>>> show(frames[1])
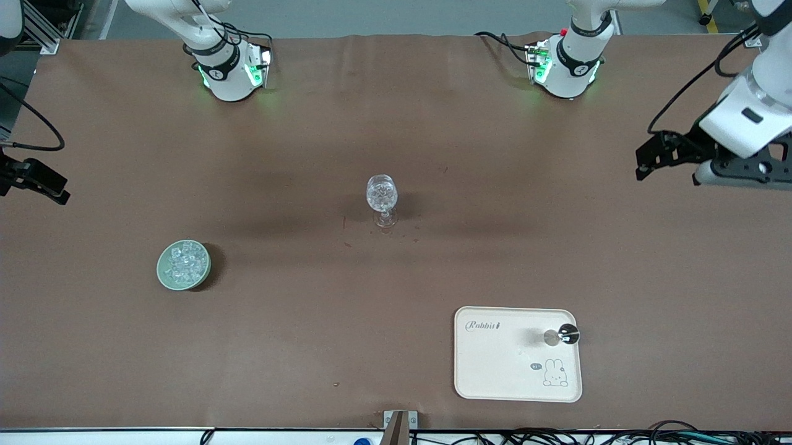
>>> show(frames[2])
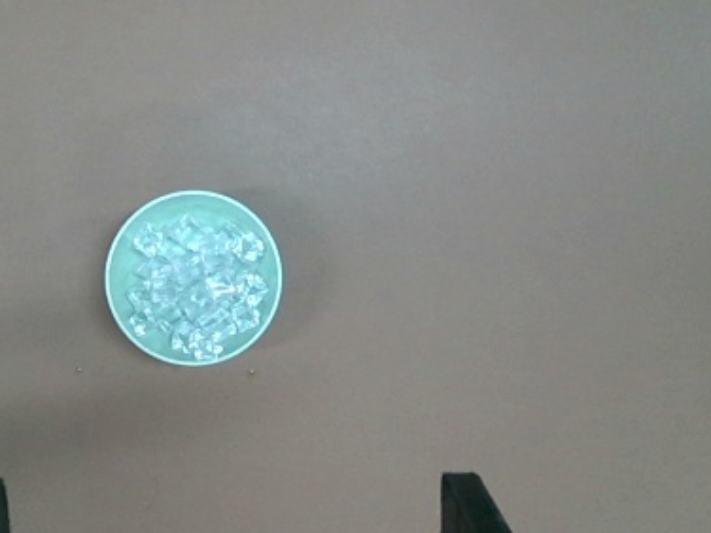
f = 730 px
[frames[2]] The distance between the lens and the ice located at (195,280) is 57.2 cm.
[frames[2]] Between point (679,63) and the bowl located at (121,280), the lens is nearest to the bowl located at (121,280).
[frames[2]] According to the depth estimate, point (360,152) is 61.8 cm from the camera.
